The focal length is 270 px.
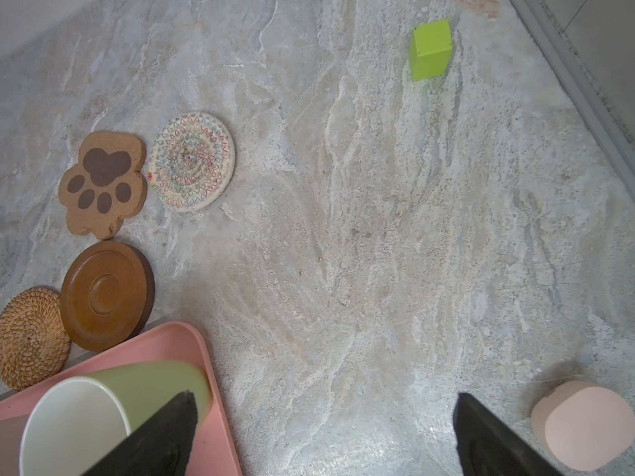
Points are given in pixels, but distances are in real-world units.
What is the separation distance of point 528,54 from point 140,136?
42.5 cm

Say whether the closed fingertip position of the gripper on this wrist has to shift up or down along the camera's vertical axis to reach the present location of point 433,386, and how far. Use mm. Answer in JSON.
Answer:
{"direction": "down", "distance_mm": 64}

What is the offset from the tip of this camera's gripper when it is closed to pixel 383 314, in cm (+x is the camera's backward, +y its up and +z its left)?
(-14.9, -1.1, -5.9)

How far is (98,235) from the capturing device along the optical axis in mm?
312

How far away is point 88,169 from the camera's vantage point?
1.089 ft

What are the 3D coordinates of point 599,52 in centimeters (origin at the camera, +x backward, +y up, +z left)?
(-27.6, 17.3, -28.4)

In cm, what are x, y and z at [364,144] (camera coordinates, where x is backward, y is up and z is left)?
(-27.5, 8.7, -4.7)

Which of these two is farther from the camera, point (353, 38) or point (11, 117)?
point (11, 117)

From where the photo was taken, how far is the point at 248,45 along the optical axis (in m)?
0.326

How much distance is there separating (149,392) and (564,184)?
0.367 metres

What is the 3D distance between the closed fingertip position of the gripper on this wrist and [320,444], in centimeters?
18.1

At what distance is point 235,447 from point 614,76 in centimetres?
49.8

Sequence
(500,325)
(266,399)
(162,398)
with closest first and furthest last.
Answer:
1. (162,398)
2. (500,325)
3. (266,399)

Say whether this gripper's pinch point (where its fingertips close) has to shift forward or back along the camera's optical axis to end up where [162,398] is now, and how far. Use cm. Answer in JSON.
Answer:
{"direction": "forward", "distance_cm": 9.8}

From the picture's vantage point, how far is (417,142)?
0.869 ft

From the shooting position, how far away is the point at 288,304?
26.0cm

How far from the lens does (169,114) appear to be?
33.2 centimetres

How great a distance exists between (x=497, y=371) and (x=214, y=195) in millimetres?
307

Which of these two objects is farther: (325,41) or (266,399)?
(325,41)

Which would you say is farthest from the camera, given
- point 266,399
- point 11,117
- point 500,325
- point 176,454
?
point 11,117

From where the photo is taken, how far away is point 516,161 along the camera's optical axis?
9.59 inches

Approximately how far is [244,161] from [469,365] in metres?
0.286

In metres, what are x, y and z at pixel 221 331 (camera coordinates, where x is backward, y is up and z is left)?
(-0.268, -0.089, 0.097)

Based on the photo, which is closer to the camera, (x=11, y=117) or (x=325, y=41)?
(x=325, y=41)

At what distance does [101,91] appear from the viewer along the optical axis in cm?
35.9

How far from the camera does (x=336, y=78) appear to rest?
0.966 ft

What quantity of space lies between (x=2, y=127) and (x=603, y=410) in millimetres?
713
